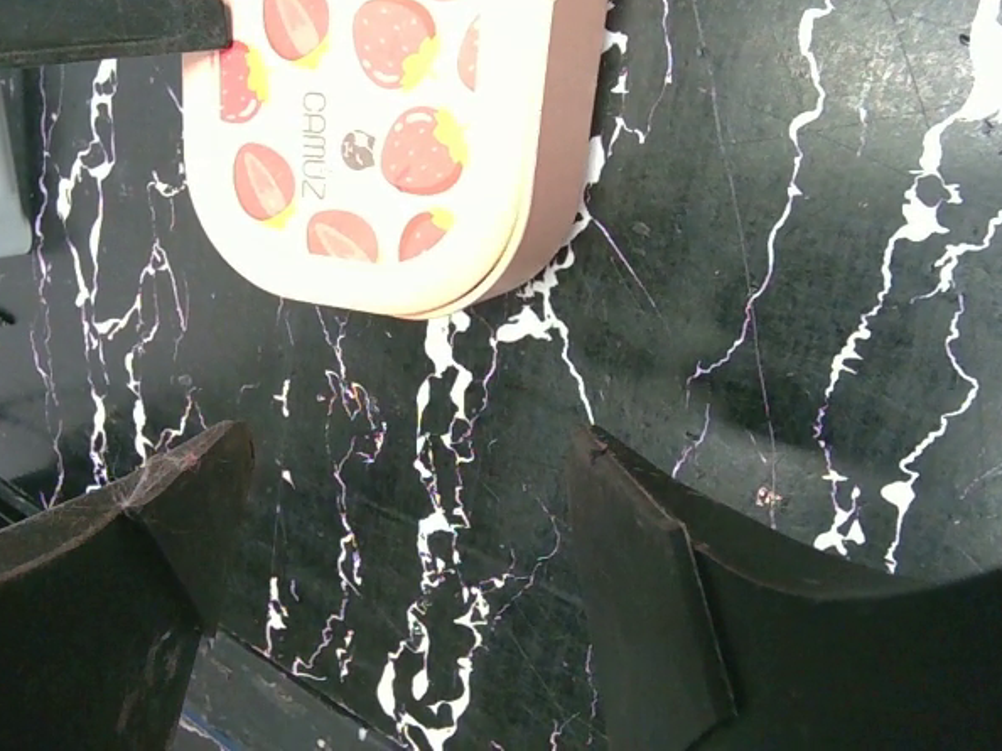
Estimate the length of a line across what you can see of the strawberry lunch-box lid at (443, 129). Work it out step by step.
Real span ≈ 11.4 cm
Edges: (184, 129), (587, 129)
Apparent span = 587 − 184 = 403 px
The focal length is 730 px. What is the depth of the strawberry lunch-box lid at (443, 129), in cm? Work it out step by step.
Depth = focal length × real span / apparent span = 730 × 11.4 / 403 = 20.7 cm
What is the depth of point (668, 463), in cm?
21.7
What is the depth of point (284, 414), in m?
0.301
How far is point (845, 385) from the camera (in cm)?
18.8
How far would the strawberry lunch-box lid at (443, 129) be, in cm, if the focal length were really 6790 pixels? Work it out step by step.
Depth = focal length × real span / apparent span = 6790 × 11.4 / 403 = 192.1 cm
